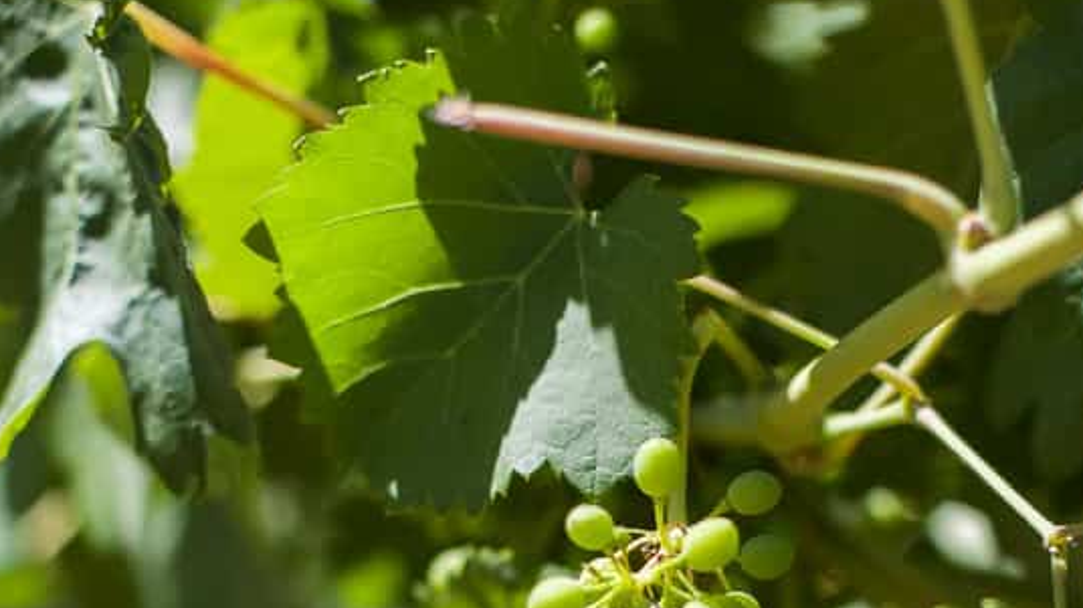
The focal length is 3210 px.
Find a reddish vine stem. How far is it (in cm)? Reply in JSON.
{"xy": [223, 65], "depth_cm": 64.7}
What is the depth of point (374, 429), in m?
0.569
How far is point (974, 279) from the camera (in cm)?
49.9
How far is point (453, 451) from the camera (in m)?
0.564
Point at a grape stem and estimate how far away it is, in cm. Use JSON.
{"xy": [706, 156], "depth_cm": 48.9}
